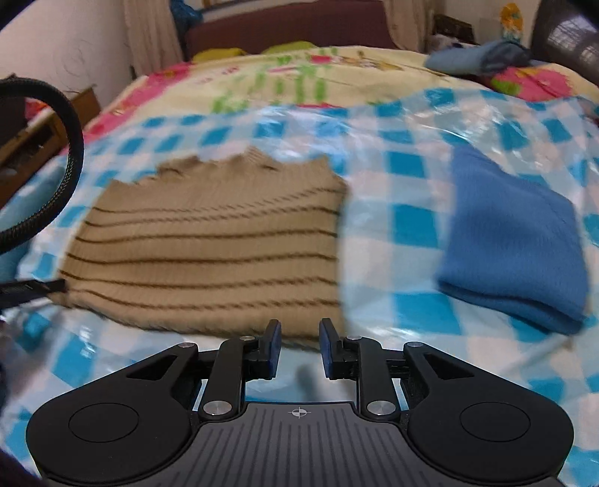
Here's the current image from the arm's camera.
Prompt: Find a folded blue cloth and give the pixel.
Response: [513, 244]

